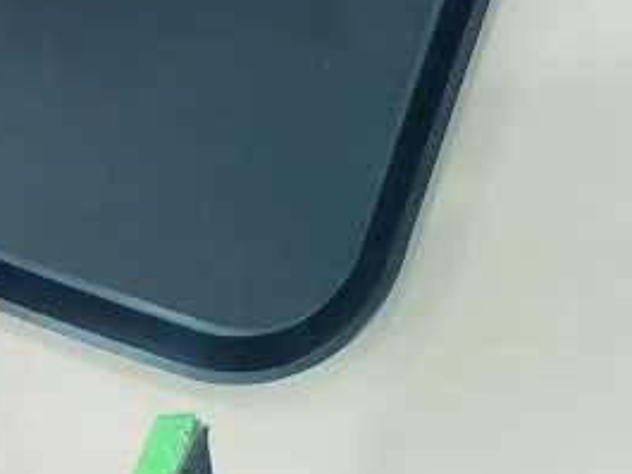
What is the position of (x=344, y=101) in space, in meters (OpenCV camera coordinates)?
(0.009, -0.047, 0.295)

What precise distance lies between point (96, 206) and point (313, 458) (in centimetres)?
12.1

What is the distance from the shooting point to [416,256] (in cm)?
30.3

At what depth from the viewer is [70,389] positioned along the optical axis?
316 millimetres

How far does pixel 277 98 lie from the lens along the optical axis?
0.971 ft

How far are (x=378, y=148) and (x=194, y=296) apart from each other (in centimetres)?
8.3

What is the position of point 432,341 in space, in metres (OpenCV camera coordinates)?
(0.041, 0.038, 0.307)

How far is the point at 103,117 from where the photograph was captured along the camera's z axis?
30.1 centimetres

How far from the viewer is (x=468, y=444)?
0.31 metres

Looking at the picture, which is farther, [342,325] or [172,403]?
[172,403]

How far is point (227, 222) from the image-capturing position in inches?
11.88

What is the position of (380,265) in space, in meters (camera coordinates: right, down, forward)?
(0.021, 0.010, 0.291)

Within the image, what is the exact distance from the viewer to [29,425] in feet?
1.04

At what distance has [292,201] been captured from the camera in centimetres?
29.9

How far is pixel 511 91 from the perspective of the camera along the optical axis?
0.29 m

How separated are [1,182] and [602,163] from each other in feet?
0.72

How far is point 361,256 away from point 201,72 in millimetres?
85

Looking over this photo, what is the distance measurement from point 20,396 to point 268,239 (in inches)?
4.59

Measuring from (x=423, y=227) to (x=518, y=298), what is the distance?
0.04m
